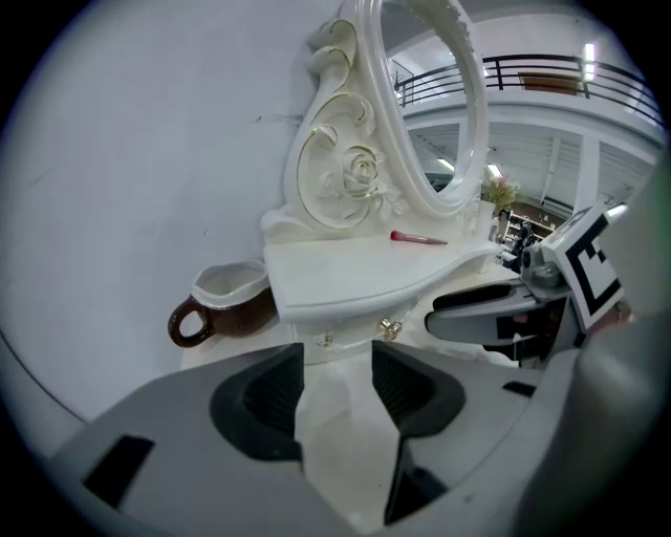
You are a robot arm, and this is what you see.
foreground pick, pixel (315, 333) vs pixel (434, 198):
pixel (315, 333)
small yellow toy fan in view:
NO
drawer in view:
YES
